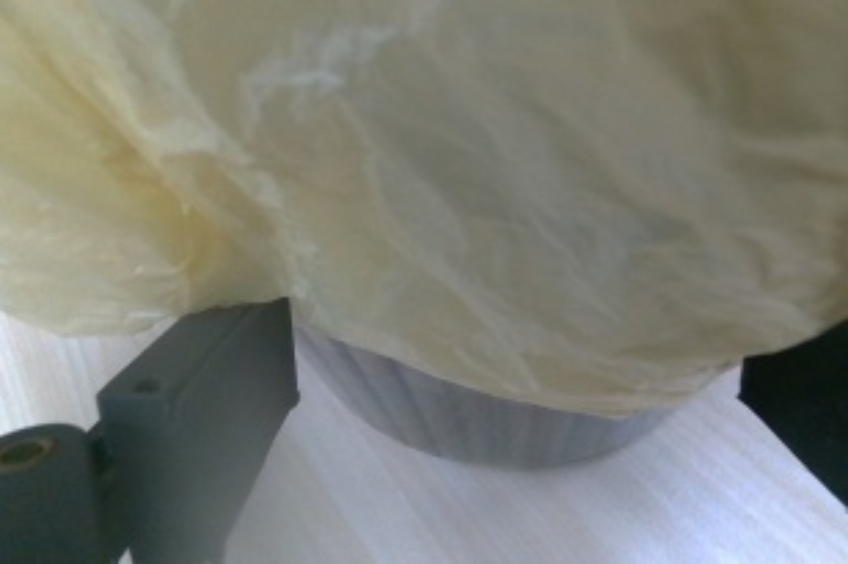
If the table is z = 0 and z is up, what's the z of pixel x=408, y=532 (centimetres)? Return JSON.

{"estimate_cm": 0.0}

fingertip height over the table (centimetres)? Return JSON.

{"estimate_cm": 10.7}

